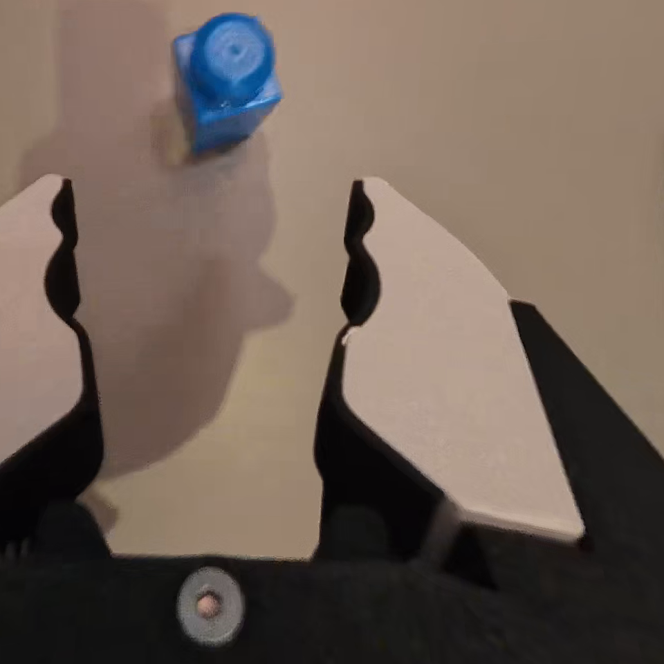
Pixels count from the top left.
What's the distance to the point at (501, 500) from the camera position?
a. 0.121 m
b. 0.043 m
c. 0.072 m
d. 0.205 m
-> c
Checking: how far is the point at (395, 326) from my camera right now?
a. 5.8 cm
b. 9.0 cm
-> b
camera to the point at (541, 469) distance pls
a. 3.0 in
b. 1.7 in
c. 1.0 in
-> a
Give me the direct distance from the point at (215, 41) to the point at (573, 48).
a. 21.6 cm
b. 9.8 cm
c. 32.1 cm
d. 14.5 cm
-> a
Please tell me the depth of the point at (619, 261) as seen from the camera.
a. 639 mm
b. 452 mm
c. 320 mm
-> c
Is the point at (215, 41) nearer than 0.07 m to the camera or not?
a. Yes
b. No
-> b
